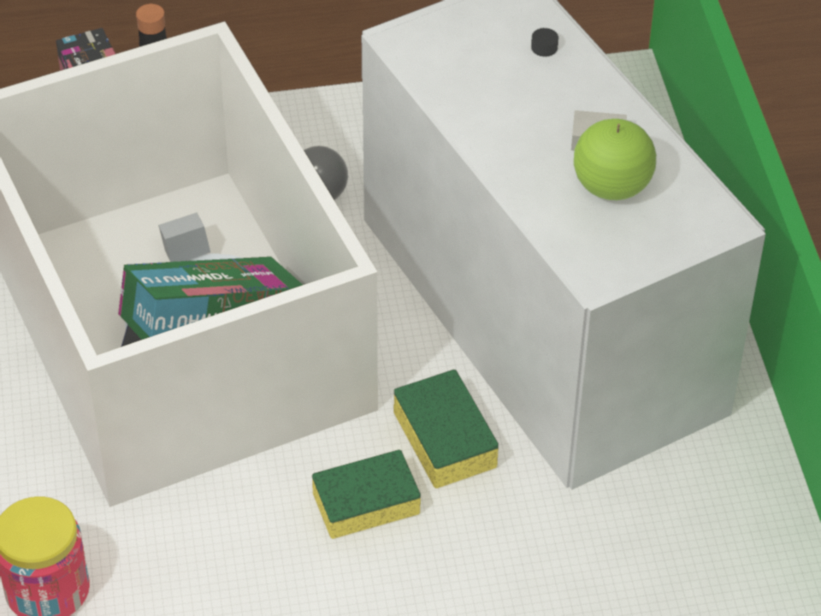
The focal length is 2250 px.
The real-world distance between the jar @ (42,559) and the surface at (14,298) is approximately 0.4 m.
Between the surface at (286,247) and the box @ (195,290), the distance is 0.2 m.
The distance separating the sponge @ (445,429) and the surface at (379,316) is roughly 0.2 m.
